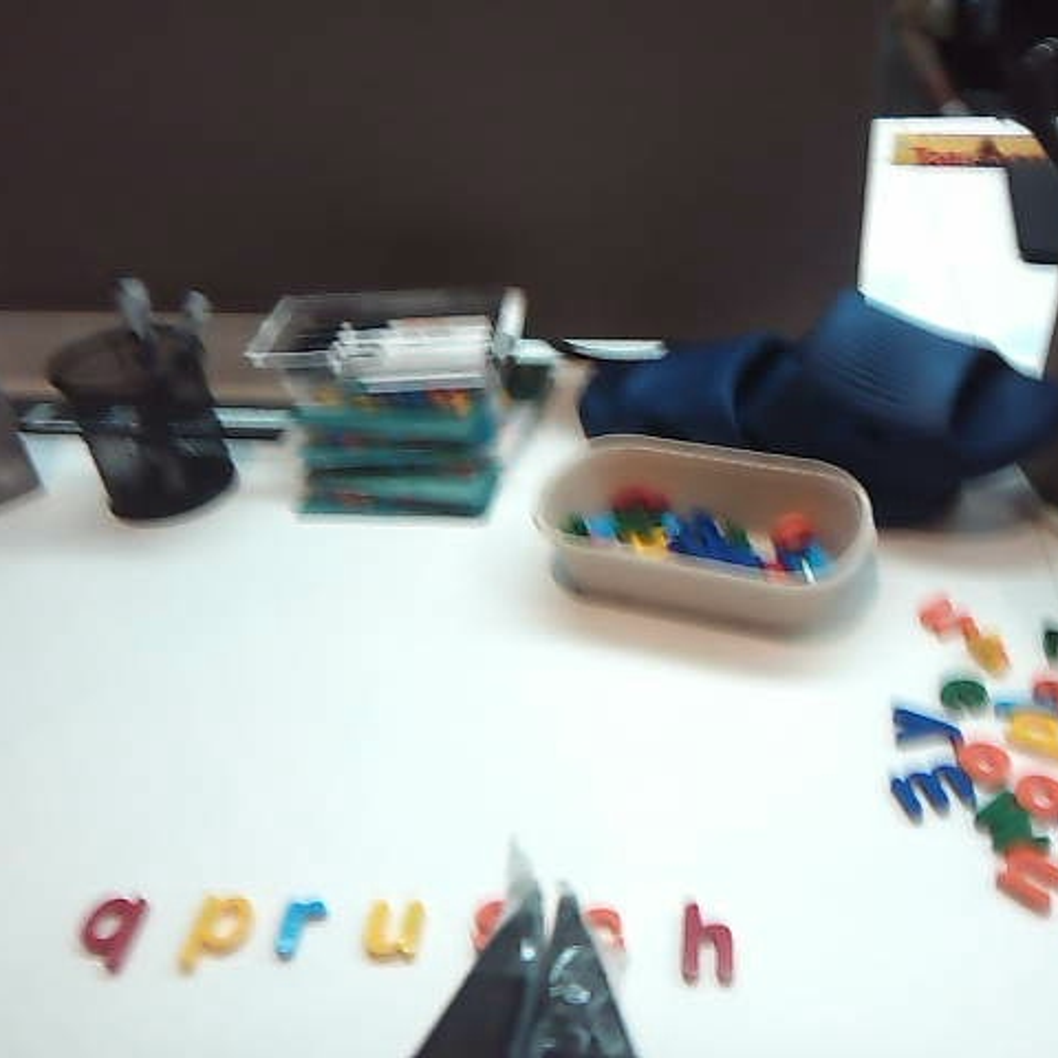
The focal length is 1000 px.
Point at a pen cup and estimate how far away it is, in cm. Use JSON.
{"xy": [137, 395], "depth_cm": 61.6}
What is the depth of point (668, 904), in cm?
42.0
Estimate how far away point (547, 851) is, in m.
0.444
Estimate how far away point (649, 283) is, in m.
0.761
